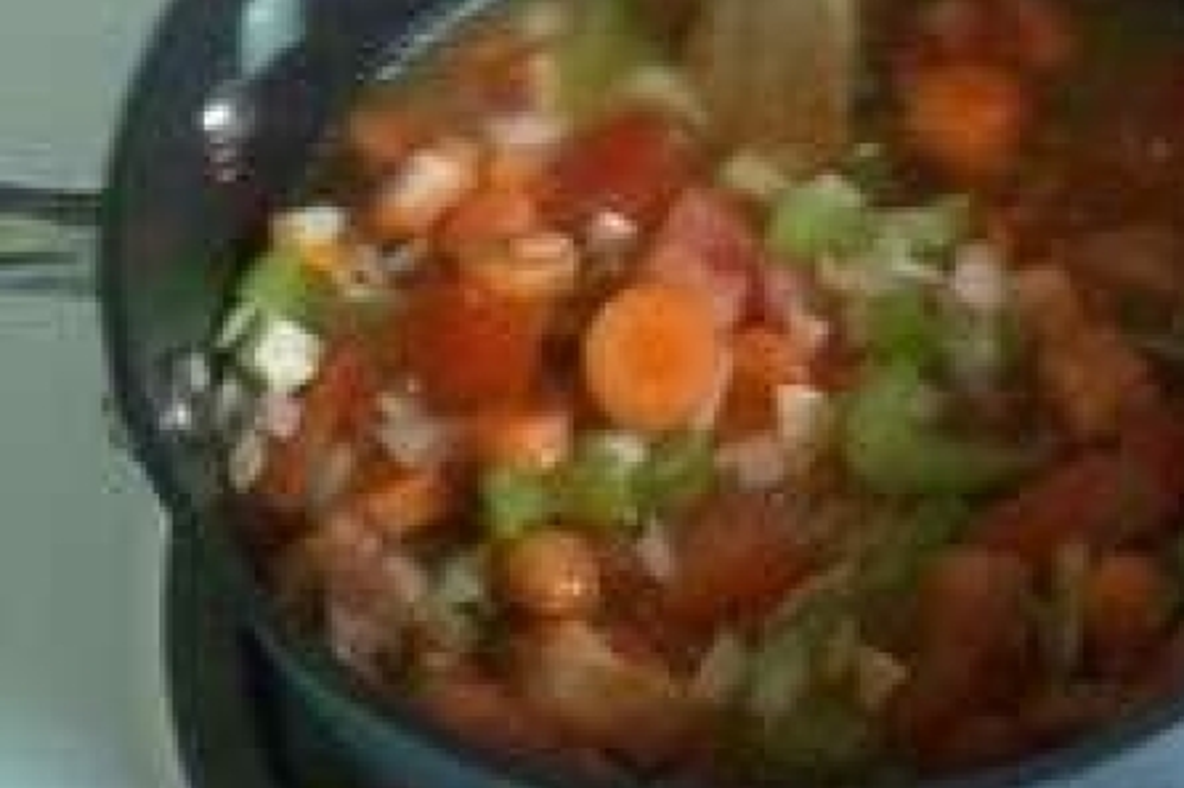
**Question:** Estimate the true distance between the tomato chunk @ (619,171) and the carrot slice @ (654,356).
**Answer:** Approx. 2.0in.

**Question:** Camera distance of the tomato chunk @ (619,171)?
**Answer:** Approx. 31.7in.

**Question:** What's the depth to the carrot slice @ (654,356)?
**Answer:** Approx. 30.1in.

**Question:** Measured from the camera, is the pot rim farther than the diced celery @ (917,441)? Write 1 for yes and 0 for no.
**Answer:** 0

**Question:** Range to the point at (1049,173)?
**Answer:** Approx. 31.7in.

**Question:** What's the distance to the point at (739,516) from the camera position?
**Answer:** Approx. 29.7in.

